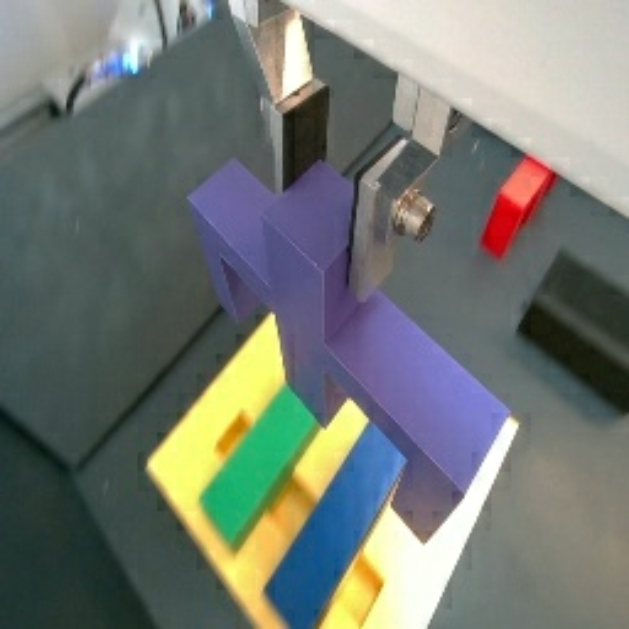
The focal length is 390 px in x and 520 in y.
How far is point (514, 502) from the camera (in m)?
0.356
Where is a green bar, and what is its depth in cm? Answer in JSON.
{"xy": [259, 465], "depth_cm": 29.7}
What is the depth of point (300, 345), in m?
0.176
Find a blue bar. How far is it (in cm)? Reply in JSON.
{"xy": [340, 519], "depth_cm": 27.9}
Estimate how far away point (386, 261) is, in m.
0.138
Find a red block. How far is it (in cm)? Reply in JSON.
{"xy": [517, 205], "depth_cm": 42.8}
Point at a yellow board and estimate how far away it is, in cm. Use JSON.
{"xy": [197, 431], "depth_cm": 33.8}
